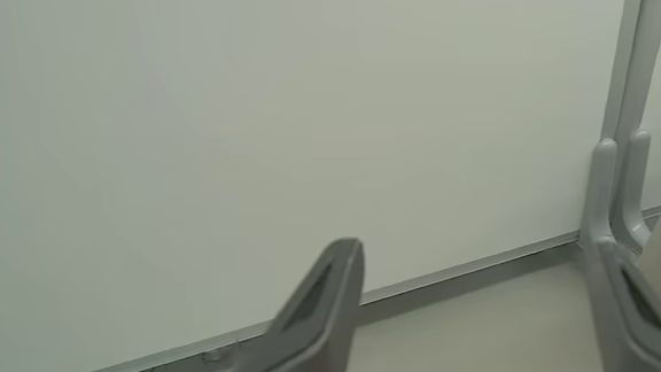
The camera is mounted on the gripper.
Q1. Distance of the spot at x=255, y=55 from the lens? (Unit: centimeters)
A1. 61.5 cm

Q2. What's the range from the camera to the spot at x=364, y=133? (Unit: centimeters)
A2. 68.1 cm

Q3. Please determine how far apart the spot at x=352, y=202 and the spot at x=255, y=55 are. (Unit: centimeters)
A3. 20.7 cm

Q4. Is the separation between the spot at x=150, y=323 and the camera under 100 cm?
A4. yes

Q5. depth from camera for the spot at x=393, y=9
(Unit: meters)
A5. 0.629 m

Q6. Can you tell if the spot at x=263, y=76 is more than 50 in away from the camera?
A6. no

